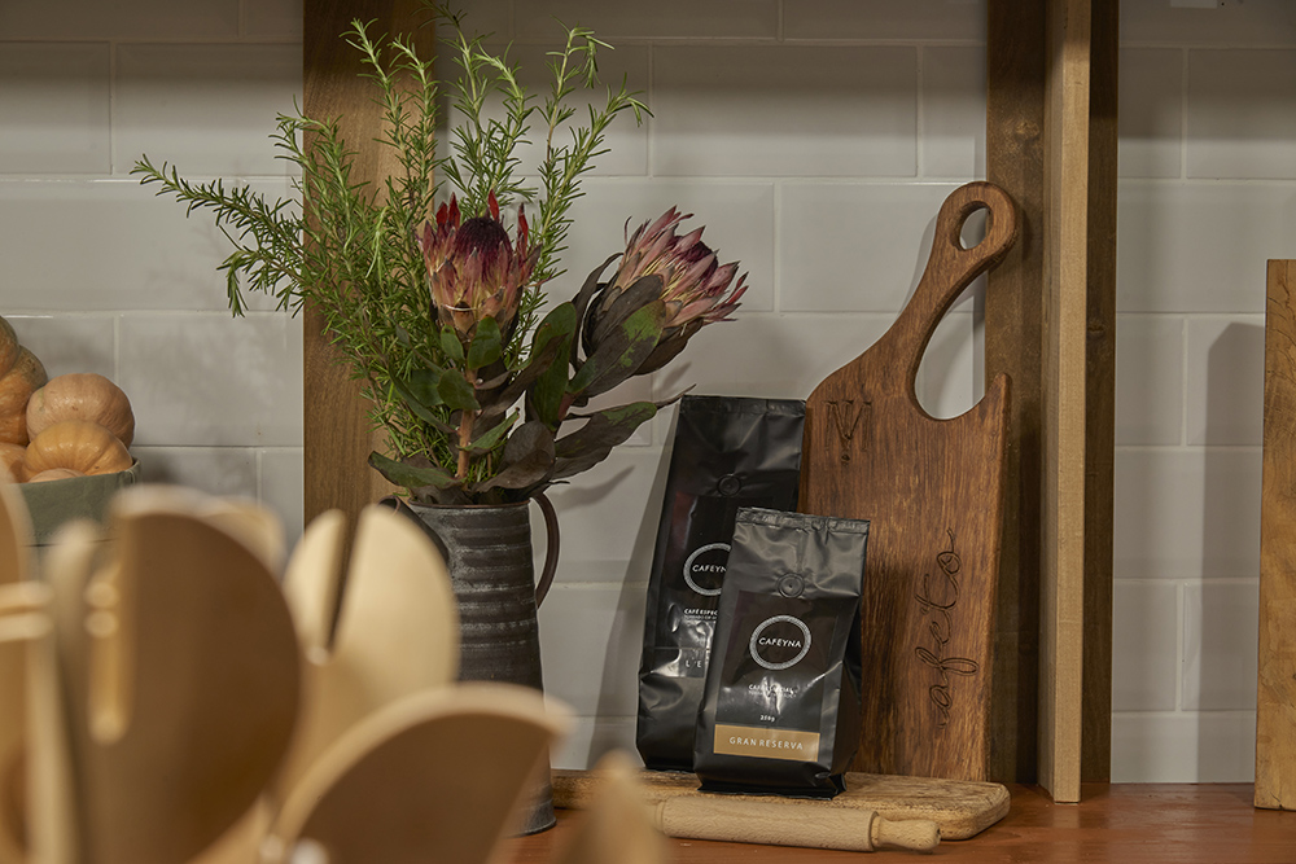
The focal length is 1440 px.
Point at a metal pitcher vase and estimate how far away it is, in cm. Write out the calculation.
Location: (497, 599)
Edge pixels: (476, 505), (546, 827)
Apparent size = sqrt((546 - 476)^2 + (827 - 505)^2) = 330 px
Real size ≈ 20.1 cm
Depth = focal length * real size / apparent size = 1440 * 20.1 / 330 = 87.7 cm
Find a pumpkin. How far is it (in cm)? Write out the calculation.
Location: (77, 450)
Edge pixels: (27, 450), (130, 454)
Apparent size = sqrt((130 - 27)^2 + (454 - 450)^2) = 103 px
Real size ≈ 6.7 cm
Depth = focal length * real size / apparent size = 1440 * 6.7 / 103 = 93.7 cm
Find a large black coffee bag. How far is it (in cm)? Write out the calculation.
Location: (699, 551)
Edge pixels: (644, 763), (748, 398)
Apparent size = sqrt((748 - 644)^2 + (763 - 398)^2) = 380 px
Real size ≈ 26.2 cm
Depth = focal length * real size / apparent size = 1440 * 26.2 / 380 = 99.3 cm
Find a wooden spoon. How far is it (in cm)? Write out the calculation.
Location: (368, 627)
Edge pixels: (285, 798), (399, 516)
Apparent size = sqrt((399 - 285)^2 + (798 - 516)^2) = 304 px
Real size ≈ 9.8 cm
Depth = focal length * real size / apparent size = 1440 * 9.8 / 304 = 46.4 cm
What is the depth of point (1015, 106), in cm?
105.7
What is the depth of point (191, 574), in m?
0.420
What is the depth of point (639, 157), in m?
1.068
